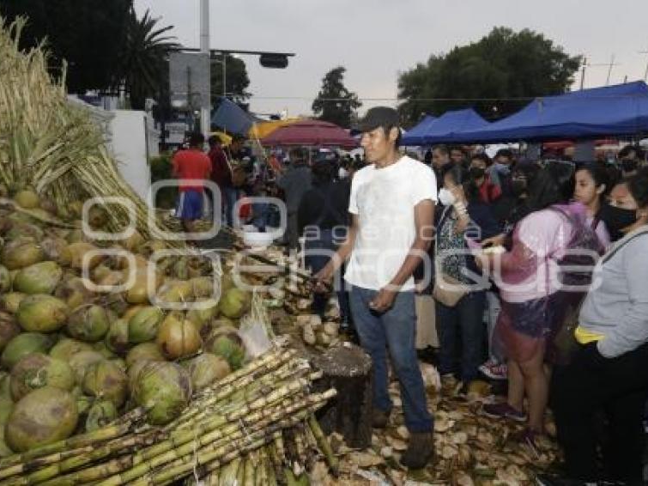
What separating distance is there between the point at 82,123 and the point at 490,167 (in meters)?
7.66

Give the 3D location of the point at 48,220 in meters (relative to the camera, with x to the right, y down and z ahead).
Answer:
(-1.75, -0.14, 3.37)

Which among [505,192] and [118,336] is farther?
[505,192]

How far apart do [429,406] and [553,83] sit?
50236mm

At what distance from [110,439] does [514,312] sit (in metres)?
2.70

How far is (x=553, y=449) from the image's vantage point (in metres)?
3.74

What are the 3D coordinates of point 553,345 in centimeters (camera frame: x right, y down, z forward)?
(156, 70, 362)

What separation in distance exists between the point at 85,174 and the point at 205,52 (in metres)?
9.25

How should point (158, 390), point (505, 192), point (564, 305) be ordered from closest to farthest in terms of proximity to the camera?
point (158, 390), point (564, 305), point (505, 192)

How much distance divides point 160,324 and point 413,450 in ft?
6.02

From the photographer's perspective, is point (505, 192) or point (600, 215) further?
point (505, 192)

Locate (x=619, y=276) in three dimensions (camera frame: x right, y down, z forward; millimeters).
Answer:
(1581, 177, 2838)

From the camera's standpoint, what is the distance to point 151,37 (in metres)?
51.8

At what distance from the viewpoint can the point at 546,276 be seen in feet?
11.4

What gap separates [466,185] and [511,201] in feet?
4.82

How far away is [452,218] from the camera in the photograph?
174 inches

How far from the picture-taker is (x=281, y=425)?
206cm

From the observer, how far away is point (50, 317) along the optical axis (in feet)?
8.22

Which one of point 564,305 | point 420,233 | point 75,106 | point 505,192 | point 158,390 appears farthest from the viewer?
point 505,192

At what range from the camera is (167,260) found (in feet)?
11.0

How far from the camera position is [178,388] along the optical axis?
79.9 inches

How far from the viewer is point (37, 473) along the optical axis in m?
1.80

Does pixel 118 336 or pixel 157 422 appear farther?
pixel 118 336
